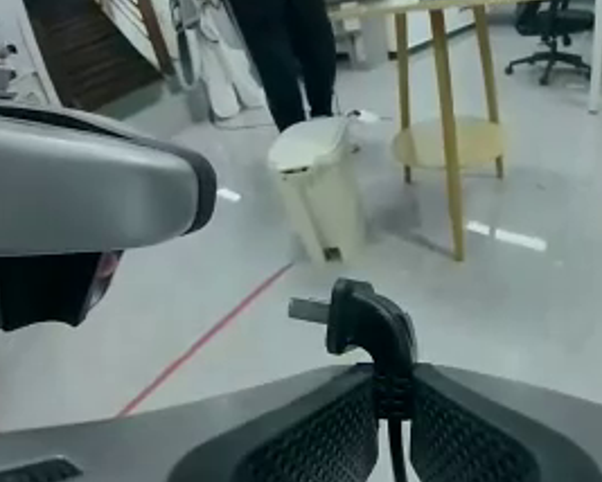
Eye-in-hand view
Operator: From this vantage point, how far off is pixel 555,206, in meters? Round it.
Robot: 0.96 m
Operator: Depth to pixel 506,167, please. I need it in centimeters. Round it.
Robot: 121 cm
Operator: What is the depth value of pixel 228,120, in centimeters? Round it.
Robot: 281 cm
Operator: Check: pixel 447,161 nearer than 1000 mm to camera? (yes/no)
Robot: yes
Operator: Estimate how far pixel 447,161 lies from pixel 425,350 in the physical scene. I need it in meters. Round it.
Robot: 0.50 m
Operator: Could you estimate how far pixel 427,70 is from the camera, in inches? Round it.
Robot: 100 in
